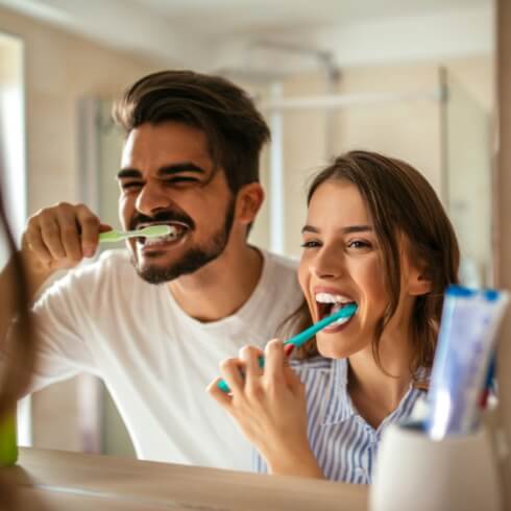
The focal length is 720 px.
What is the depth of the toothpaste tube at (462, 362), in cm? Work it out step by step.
Endpoints: (478, 288), (452, 436)
Physical size: about 8.2 cm
Size in the image = sqrt((478 - 452)^2 + (436 - 288)^2) = 150 px
Depth = focal length * physical size / size in the image = 720 * 8.2 / 150 = 39.4 cm
